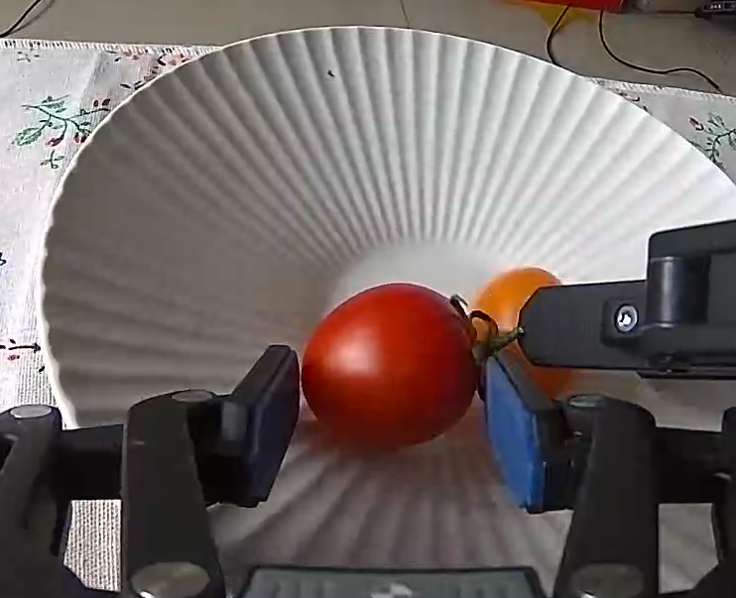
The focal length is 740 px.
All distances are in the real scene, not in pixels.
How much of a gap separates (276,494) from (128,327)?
0.160ft

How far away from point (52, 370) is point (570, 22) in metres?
1.095

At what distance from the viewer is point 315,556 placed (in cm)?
13.1

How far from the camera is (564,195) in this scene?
0.231 meters

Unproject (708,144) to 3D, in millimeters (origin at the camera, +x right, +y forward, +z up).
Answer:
(154, 304, 67)

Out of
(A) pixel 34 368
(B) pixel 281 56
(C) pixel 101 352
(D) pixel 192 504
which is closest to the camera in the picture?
(D) pixel 192 504

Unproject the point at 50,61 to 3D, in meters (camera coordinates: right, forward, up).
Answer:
(-0.124, 0.257, 0.088)

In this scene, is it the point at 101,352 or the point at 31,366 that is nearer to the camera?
the point at 101,352

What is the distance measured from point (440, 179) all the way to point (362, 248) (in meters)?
0.037

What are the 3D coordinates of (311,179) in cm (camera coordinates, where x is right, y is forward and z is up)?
(-1.7, 21.8, 3.5)

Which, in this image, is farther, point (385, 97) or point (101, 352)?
point (385, 97)

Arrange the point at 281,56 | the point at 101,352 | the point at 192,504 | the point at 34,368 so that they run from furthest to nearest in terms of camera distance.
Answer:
the point at 281,56, the point at 34,368, the point at 101,352, the point at 192,504

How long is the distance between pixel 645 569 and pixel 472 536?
8.7cm

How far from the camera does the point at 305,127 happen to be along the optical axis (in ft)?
0.729

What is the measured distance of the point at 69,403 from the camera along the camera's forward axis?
130 mm

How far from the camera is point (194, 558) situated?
0.069m

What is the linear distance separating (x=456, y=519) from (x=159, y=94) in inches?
5.39

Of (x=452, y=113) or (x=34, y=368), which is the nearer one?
(x=34, y=368)

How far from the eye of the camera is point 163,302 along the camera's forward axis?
0.169 meters

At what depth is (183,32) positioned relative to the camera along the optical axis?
86.4 centimetres

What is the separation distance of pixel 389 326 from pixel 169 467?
0.067 meters

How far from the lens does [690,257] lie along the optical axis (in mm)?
91

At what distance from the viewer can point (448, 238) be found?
0.744 ft
